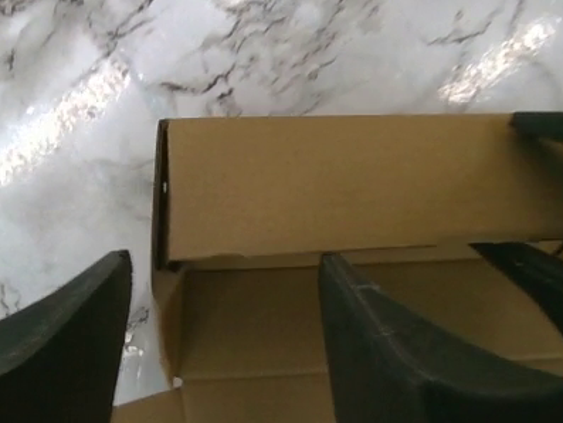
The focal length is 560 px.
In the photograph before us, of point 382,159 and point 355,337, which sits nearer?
point 355,337

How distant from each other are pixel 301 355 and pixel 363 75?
0.118 m

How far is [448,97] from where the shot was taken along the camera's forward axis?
24.2 centimetres

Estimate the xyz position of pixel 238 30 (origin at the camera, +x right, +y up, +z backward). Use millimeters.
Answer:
(-17, 73, -221)

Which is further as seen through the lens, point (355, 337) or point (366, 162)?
point (366, 162)

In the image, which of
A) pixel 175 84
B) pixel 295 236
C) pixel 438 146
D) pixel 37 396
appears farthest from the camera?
pixel 175 84

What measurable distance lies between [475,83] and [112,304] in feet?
0.608

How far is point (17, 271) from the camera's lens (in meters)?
0.226

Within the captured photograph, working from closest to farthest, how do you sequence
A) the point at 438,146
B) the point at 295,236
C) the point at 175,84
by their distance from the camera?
the point at 295,236 < the point at 438,146 < the point at 175,84

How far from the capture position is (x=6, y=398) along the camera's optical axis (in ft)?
0.236

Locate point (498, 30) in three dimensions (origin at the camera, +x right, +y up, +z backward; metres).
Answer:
(0.092, 0.077, -0.239)

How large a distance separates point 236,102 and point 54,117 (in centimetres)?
7.3

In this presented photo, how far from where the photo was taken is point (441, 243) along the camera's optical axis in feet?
0.491

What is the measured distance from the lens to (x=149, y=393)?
0.248 meters

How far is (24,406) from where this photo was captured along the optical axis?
0.256 ft

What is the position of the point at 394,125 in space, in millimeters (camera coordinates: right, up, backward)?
(35, 27, -173)

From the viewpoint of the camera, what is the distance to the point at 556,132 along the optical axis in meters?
0.156

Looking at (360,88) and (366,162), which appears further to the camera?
(360,88)

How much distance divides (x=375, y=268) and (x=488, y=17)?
0.117 metres

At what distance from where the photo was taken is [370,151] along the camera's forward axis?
0.166m

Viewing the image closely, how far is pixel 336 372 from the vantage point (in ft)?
0.405

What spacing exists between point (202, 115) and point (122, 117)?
0.032 m

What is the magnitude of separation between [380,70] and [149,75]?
0.314 feet
